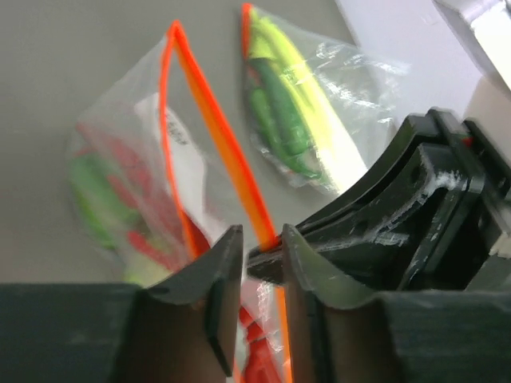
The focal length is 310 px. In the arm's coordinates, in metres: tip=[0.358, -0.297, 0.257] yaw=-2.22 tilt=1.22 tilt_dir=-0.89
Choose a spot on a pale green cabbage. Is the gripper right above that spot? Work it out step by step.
Pale green cabbage: pixel (92, 191)
Going straight down, the gripper lands at: (148, 260)
Error right in the picture ≈ -0.065 m
Error up in the picture ≈ 0.066 m
Picture right, in the arm's axes = (cos(yaw), sin(yaw)) = (cos(-2.22), sin(-2.22)) = (-0.605, -0.797)
Picture up, in the arm's axes = (-sin(yaw), cos(yaw)) = (0.797, -0.605)
Move = error right * picture right + error up * picture up = -0.065 * (-0.605, -0.797) + 0.066 * (0.797, -0.605) = (0.092, 0.012) m
Target = tip + move = (0.358, -0.297) + (0.092, 0.012) = (0.450, -0.285) m
Distance to move = sqrt(0.092^2 + 0.012^2) = 0.093 m
Lined up (within 0.02 m)? 0.093 >= 0.02, so no
